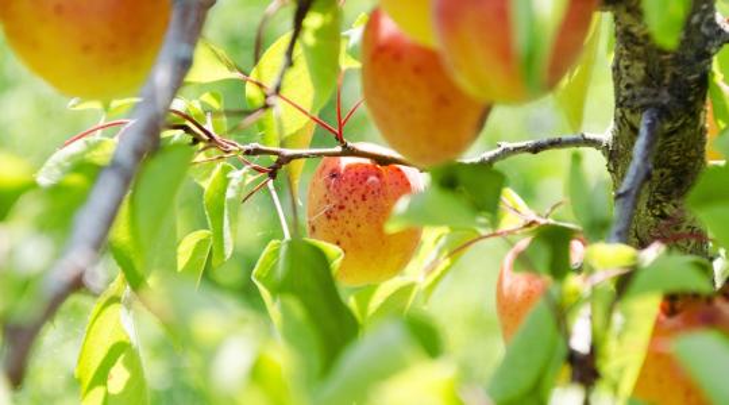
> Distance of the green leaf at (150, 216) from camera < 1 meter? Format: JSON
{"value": true}
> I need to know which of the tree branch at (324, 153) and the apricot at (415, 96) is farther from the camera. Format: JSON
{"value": "tree branch"}
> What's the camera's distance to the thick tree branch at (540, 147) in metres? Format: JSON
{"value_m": 0.871}
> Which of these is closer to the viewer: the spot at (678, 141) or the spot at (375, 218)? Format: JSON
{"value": "spot at (678, 141)"}
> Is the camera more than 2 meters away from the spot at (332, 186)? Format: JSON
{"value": false}
